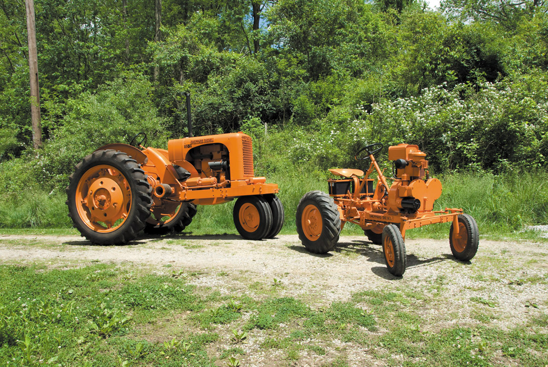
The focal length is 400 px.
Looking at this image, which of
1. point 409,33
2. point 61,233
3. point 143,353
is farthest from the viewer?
point 409,33

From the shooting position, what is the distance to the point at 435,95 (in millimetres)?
13453

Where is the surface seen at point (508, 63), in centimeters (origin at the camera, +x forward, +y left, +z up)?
(1503, -881, 450)

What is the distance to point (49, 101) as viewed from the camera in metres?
19.4

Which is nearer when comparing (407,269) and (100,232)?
(407,269)

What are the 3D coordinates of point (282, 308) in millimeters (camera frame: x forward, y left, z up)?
(3854, -82, -1196)

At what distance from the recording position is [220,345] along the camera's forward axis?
3260 mm

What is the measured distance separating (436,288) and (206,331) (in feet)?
8.48

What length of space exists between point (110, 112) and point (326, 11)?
39.2 feet

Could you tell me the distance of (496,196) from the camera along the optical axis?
906cm

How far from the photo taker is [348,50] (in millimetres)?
20016

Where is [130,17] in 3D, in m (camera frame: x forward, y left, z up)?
(28.41, 10.20, 11.77)

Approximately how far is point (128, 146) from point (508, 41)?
596 inches

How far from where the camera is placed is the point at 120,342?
3.28 m

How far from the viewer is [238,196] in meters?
7.61

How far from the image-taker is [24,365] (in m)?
2.95

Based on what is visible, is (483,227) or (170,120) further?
(170,120)

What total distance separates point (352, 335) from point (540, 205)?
293 inches

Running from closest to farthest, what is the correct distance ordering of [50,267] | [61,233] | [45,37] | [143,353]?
[143,353], [50,267], [61,233], [45,37]

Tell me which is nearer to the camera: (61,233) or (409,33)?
(61,233)

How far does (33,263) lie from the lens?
535 centimetres

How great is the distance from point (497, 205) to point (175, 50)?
17.5 m

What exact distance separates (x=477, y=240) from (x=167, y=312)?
4.00m
